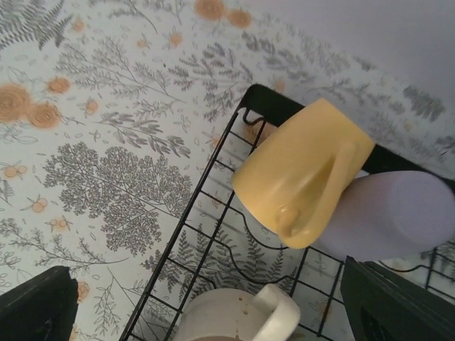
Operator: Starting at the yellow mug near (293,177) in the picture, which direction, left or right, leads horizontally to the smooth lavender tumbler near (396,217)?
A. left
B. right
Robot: B
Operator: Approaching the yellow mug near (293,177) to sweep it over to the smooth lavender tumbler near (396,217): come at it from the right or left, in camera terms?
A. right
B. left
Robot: B
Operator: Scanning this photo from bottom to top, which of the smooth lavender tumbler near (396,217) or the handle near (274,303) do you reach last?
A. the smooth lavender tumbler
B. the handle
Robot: A
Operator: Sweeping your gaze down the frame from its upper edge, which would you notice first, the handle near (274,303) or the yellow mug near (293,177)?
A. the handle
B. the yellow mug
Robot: B
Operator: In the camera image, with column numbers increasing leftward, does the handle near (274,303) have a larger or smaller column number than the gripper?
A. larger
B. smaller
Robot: B
